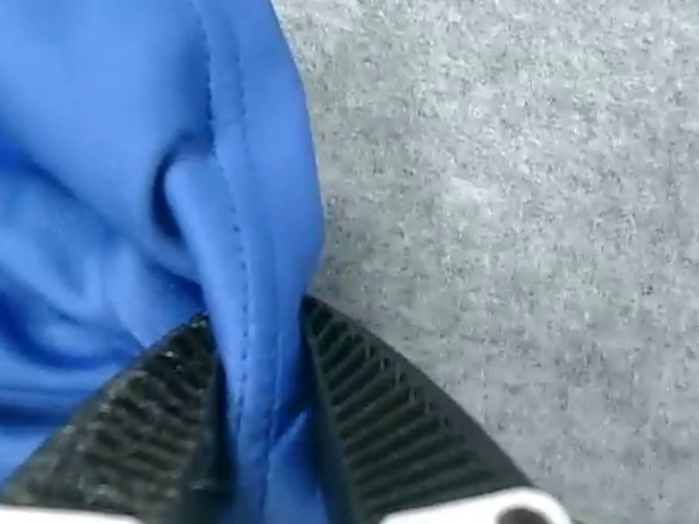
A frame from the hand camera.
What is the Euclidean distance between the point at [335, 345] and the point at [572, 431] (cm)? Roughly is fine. Approx. 9 cm.
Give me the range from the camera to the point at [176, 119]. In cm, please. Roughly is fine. Approx. 11 cm.
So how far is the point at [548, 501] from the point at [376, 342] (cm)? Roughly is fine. Approx. 4 cm.
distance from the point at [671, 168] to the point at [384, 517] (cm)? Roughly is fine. Approx. 16 cm.
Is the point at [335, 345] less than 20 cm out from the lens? Yep.
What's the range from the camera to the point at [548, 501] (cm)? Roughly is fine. Approx. 8 cm.
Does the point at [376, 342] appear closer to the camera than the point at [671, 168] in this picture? Yep.
